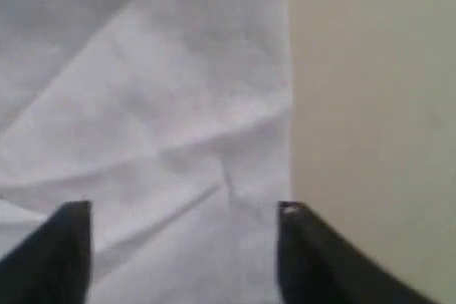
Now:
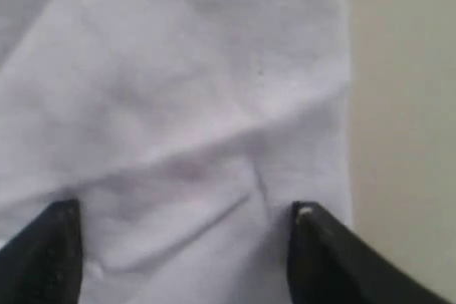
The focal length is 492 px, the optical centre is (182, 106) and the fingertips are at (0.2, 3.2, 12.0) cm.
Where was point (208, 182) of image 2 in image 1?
[190, 173]
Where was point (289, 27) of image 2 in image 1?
[251, 67]
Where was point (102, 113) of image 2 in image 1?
[120, 118]
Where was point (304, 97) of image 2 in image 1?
[261, 115]
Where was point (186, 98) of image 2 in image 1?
[179, 111]
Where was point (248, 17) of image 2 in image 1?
[224, 57]
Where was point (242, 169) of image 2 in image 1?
[214, 165]
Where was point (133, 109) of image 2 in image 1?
[141, 117]
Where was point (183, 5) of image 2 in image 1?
[181, 47]
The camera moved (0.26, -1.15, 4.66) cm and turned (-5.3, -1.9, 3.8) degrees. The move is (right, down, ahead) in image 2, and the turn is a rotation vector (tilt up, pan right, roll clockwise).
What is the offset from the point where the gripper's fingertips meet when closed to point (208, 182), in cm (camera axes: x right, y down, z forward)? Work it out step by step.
Match in image 1: (190, 173)
Lens distortion: small
With the camera's turn undone = (190, 173) rotated by (5.3, 1.9, -3.8) degrees = (209, 126)
Parallax in y = 126 - 182 = -56 px
Pixels from centre = 126 - 106 = 20 px
Depth = (focal length · move down - pixels from centre · move ahead) / parallax = (492 · (-1.15) - 20 · 4.66) / (-56) = (-565.8 - 93.2) / (-56) = -659 / (-56) = 11.8 cm
Right of the camera = (x - centre x) · depth / focal length = (208 - 182) · 11.8 / 492 = 0.6 cm
Down from the camera = (y - centre y) · depth / focal length = (182 - 106) · 11.8 / 492 = 1.8 cm
From the fingertips = (right, down, depth) - fingertips = (0.6, 1.8, 11.8) - (0.2, 3.2, 12.0) = (0.4, -1.4, -0.2) cm
Would the fingertips close on that exact spot? maybe
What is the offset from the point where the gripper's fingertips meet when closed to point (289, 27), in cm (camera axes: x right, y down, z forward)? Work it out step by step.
Match in image 1: (251, 67)
Lens distortion: small
With the camera's turn undone = (251, 67) rotated by (5.3, 1.9, -3.8) degrees = (264, 15)
Parallax in x = 264 - 289 = -25 px
Pixels from centre = 264 - 182 = 82 px
Depth = (focal length · move right - pixels from centre · move ahead) / parallax = (492 · 0.26 - 82 · 4.66) / (-25) = (127.92 - 382.12) / (-25) = -254.2 / (-25) = 10.2 cm
Right of the camera = (x - centre x) · depth / focal length = (289 - 182) · 10.2 / 492 = 2.2 cm
Down from the camera = (y - centre y) · depth / focal length = (27 - 106) · 10.2 / 492 = -1.6 cm
From the fingertips = (right, down, depth) - fingertips = (2.2, -1.6, 10.2) - (0.2, 3.2, 12.0) = (2.0, -4.8, -1.8) cm
Would the fingertips close on that exact spot? no
